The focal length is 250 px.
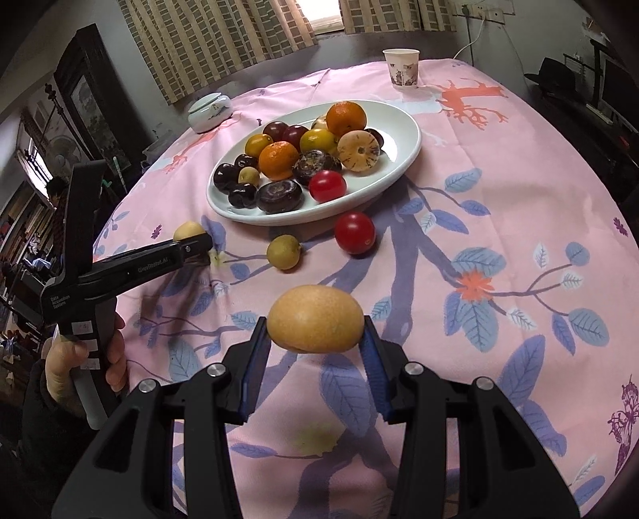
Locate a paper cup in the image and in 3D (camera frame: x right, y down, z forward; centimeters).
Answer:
(401, 67), at (15.9, -36.1, 33.1)

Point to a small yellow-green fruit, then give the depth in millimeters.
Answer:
[284, 252], 185 millimeters

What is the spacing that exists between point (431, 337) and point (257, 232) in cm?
18.0

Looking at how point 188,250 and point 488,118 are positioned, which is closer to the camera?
point 188,250

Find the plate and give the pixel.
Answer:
[403,160]

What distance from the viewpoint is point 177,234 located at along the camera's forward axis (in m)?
0.229

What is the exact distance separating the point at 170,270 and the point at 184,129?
160.4cm

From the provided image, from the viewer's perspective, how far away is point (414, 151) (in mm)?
190

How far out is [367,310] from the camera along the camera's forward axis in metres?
0.157

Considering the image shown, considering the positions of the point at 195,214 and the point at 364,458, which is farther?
the point at 195,214

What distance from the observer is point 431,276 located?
0.156 meters

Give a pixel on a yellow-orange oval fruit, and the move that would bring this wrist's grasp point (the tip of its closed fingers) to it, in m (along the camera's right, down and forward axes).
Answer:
(316, 319), offset (-0.001, -0.013, -0.034)

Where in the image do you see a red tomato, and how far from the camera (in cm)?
(354, 232), 17.0 cm

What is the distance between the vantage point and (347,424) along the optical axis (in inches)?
4.64

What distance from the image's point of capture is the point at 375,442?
0.106m

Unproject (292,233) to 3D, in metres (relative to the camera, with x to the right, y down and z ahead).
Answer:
(-0.021, -0.025, 0.221)

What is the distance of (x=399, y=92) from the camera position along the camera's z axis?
36.1 cm

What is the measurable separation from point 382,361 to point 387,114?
296 millimetres

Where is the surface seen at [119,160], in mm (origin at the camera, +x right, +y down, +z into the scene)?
(-1395, -711, 1208)

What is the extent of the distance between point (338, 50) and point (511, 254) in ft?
3.882

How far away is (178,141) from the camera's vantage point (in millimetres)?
593

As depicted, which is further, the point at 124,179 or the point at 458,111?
the point at 124,179
